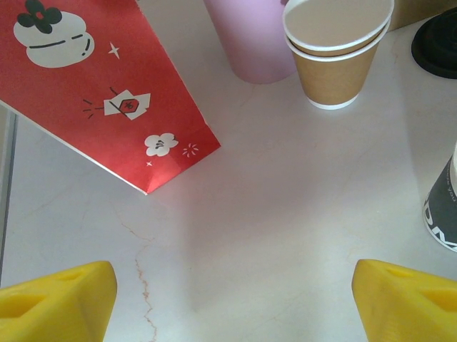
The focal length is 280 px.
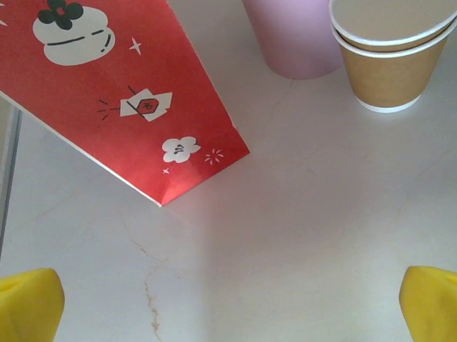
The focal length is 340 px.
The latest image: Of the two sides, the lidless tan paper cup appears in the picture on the right.
